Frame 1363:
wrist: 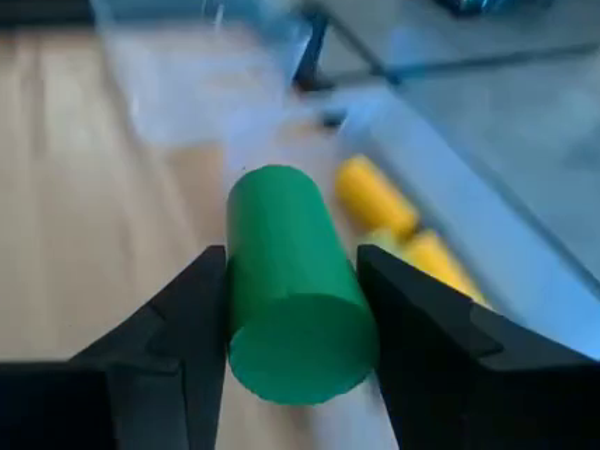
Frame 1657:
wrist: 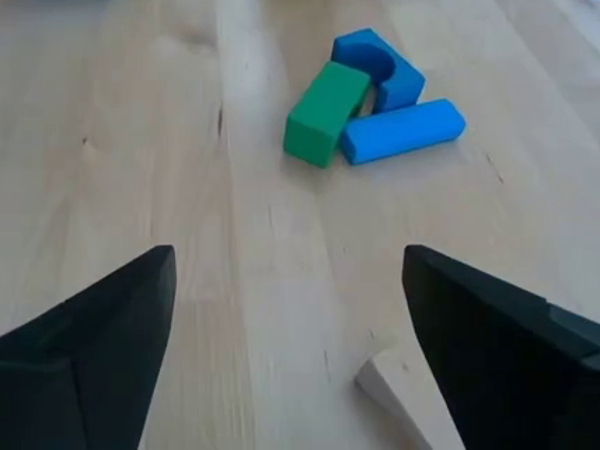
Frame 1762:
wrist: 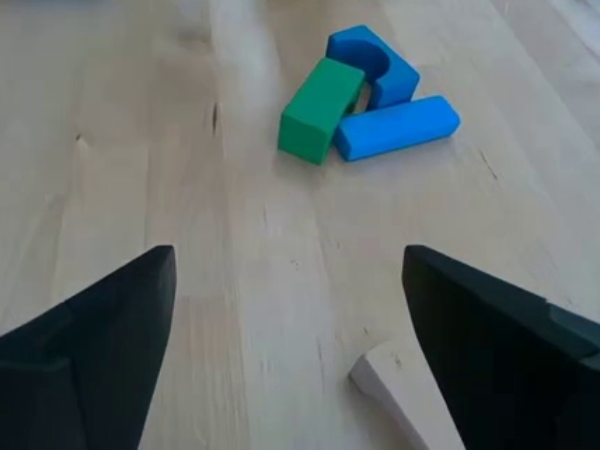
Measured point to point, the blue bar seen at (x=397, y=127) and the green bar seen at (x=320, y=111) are 5 cm apart.
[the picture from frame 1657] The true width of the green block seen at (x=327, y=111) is 3 cm.
